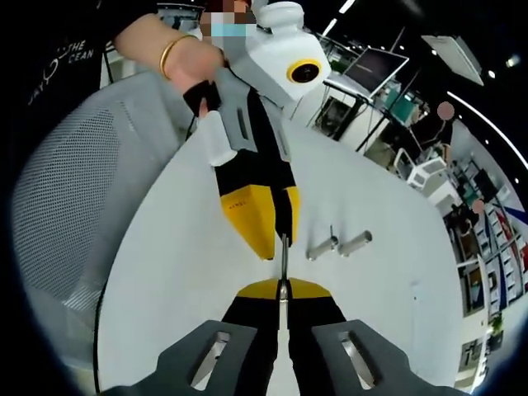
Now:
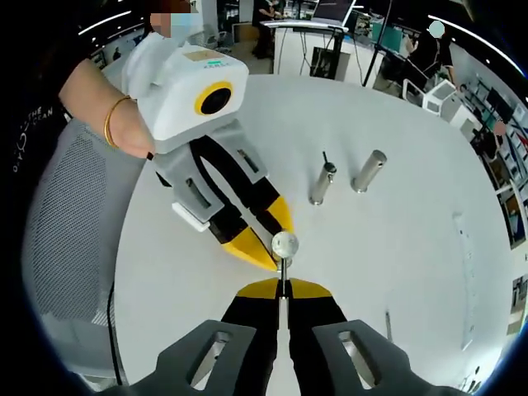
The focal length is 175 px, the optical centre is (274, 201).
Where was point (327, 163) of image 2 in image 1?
[332, 236]
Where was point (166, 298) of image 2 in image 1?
[169, 312]
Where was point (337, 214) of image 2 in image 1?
[323, 271]
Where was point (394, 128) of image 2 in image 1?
[382, 204]
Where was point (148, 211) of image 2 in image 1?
[161, 224]
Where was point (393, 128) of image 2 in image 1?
[381, 204]
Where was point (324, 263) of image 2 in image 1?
hidden
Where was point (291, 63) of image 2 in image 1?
[303, 104]
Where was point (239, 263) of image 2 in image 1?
hidden
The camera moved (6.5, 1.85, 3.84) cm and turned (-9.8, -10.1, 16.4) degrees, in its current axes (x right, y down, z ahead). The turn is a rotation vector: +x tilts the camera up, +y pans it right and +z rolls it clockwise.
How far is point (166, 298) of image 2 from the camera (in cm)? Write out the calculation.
Same point in image 1: (169, 312)
Lens distortion: too large to triangulate
Depth by eye: about 14.5 cm
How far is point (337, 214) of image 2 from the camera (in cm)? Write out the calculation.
Same point in image 1: (323, 271)
Lens distortion: too large to triangulate
Depth by eye: about 20.1 cm
